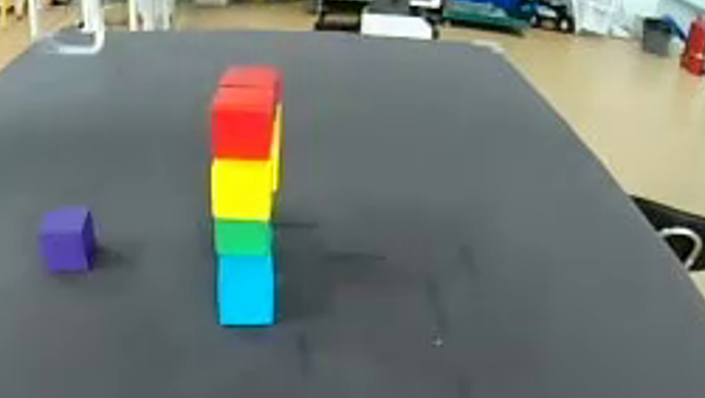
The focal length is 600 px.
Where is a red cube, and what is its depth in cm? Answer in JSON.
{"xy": [241, 108], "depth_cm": 29.0}
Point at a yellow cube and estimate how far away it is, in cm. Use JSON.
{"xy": [241, 182], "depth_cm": 30.2}
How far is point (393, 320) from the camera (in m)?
0.35
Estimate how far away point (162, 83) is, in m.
0.62
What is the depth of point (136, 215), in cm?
41.4
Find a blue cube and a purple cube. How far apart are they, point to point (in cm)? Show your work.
Blue cube: pixel (246, 278), depth ~ 32.3 cm
Purple cube: pixel (66, 235), depth ~ 34.2 cm
Difference across the image ~ 12.0 cm
Depth difference = 34.2 - 32.3 = 1.9 cm
Total distance = sqrt(difference across the image**2 + depth difference**2) = sqrt(12.0**2 + 1.9**2) = 12.1 cm
